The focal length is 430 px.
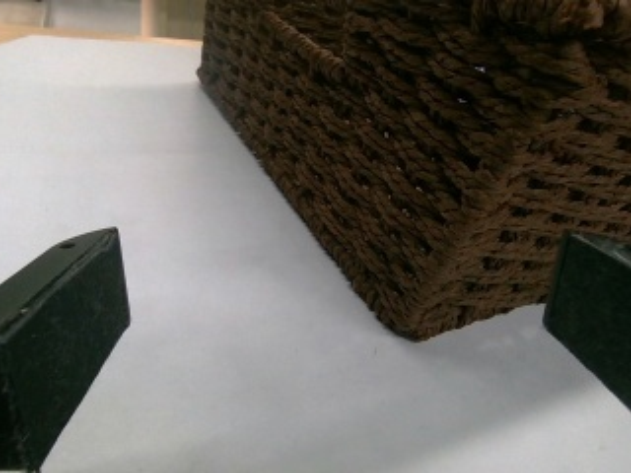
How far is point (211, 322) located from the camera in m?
0.170

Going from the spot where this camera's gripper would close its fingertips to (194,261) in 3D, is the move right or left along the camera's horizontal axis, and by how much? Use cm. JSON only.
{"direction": "left", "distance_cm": 5.9}

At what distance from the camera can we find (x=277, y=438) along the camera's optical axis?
13.9cm

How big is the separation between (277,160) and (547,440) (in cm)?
18.4

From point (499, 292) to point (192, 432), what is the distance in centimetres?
13.8

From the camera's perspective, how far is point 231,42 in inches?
11.05

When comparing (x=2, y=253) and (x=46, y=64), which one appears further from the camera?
(x=46, y=64)

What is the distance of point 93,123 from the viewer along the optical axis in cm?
27.1

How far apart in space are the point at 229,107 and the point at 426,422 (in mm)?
238

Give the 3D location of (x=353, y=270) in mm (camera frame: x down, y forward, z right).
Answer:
(16, 199, 17)

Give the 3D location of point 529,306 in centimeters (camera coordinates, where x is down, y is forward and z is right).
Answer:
(3.5, 22.0, 10.7)

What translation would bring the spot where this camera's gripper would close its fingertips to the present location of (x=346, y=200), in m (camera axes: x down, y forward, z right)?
(-0.019, 0.086, 0.010)

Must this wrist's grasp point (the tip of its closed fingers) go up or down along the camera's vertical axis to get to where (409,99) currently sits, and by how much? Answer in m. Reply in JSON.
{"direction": "up", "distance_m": 0.052}

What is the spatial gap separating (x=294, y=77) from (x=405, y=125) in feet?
0.273

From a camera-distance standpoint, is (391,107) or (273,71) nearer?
(391,107)

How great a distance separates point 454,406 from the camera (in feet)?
0.538

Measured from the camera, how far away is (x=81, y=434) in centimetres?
12.6

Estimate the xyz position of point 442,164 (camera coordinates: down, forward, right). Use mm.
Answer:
(-25, 151, 44)

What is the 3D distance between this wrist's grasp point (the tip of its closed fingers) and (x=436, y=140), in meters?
0.065

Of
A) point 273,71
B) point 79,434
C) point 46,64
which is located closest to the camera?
point 79,434

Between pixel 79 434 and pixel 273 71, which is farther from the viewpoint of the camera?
pixel 273 71

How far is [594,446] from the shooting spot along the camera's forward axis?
6.47 inches

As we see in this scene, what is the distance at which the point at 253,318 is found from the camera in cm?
17.6

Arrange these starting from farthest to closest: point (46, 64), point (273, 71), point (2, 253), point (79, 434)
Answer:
point (46, 64) > point (273, 71) > point (2, 253) > point (79, 434)

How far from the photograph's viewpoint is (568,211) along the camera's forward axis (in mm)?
166

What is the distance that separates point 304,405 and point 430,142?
4.04 inches

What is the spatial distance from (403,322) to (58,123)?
24.2 cm
